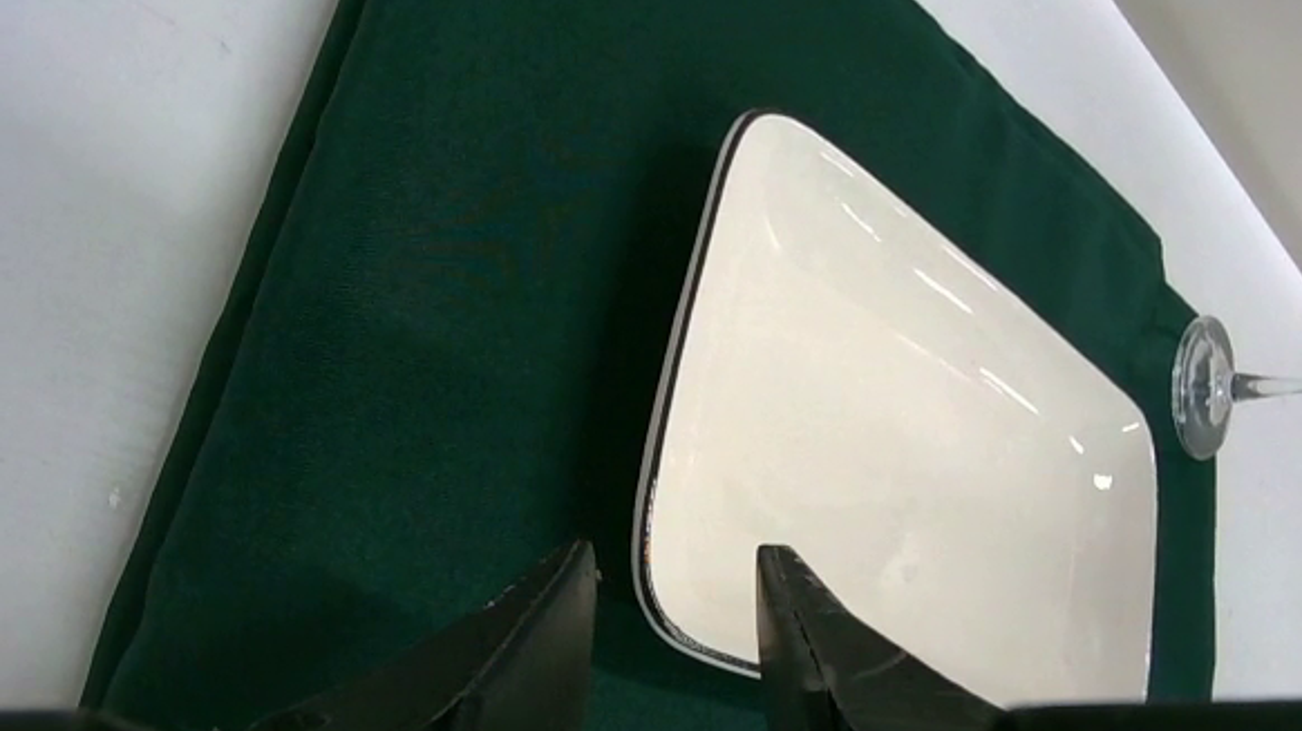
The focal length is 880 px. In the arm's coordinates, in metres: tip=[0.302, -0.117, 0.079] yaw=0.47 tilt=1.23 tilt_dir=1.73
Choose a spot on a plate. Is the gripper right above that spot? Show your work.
Plate: pixel (866, 405)
Spot straight below the gripper: (513, 589)
Gap right in the picture ≈ 0.120 m
Gap up in the picture ≈ 0.065 m
Picture right, in the arm's axes = (cos(yaw), sin(yaw)) = (cos(0.47), sin(0.47)) = (0.892, 0.453)
Picture up, in the arm's axes = (-sin(yaw), cos(yaw)) = (-0.453, 0.892)
Move = gap right * picture right + gap up * picture up = 0.120 * (0.892, 0.453) + 0.065 * (-0.453, 0.892) = (0.078, 0.112) m
Goal = tip + move = (0.302, -0.117) + (0.078, 0.112) = (0.380, -0.005) m
Length of the move = sqrt(0.078^2 + 0.112^2) = 0.136 m
Lined up (within 0.02 m)? 0.136 >= 0.02, so no
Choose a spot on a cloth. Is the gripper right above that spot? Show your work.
Cloth: pixel (419, 405)
Spot straight below the gripper: (513, 589)
Gap right in the picture ≈ -0.025 m
Gap up in the picture ≈ 0.039 m
Picture right, in the arm's axes = (cos(yaw), sin(yaw)) = (cos(0.47), sin(0.47)) = (0.892, 0.453)
Picture up, in the arm's axes = (-sin(yaw), cos(yaw)) = (-0.453, 0.892)
Move = gap right * picture right + gap up * picture up = -0.025 * (0.892, 0.453) + 0.039 * (-0.453, 0.892) = (-0.040, 0.023) m
Goal = tip + move = (0.302, -0.117) + (-0.040, 0.023) = (0.262, -0.094) m
Length of the move = sqrt((-0.040)^2 + 0.023^2) = 0.046 m
Lined up (within 0.02 m)? 0.046 >= 0.02, so no
